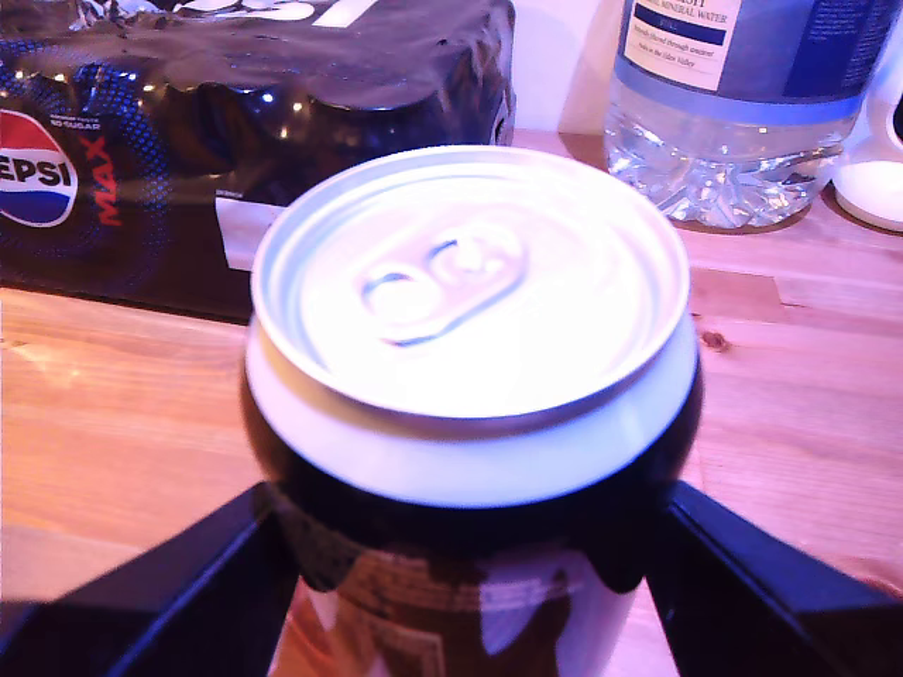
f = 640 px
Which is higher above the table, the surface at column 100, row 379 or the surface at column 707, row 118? the surface at column 707, row 118
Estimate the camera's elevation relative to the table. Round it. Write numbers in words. twenty-one centimetres
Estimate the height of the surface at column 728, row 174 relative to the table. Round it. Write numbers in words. four centimetres
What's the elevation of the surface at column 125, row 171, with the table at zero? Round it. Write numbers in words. eight centimetres
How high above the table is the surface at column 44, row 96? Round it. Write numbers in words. eleven centimetres
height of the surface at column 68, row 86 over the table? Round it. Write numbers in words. eleven centimetres
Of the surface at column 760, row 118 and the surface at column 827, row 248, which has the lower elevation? the surface at column 827, row 248
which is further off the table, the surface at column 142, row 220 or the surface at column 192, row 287 the surface at column 142, row 220
